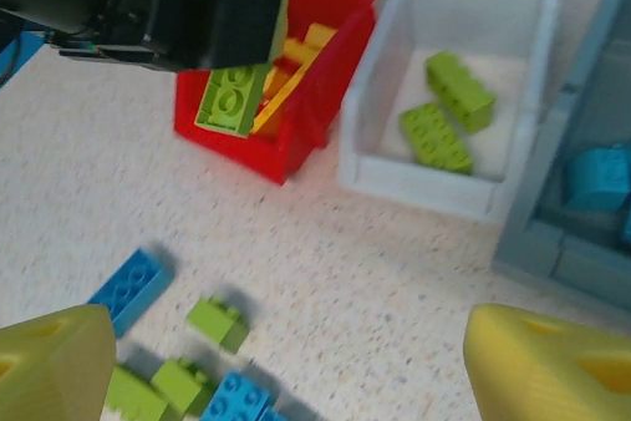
**Question:** Which side of the blue brick at pixel (142, 279), right or left in the image, would need padding to protect it from a sideways knock against the blue lego at pixel (598, 186)?
**Answer:** right

**Question:** Which way would a fan aimed from the small green brick at pixel (462, 94) at the blue lego at pixel (598, 186) push the air, right or left as seen by the camera?
**Answer:** right

**Question:** Which of the blue brick at pixel (142, 279) or the small green brick at pixel (462, 94) would a right-to-left scan of the image pass over second?
**Answer:** the blue brick

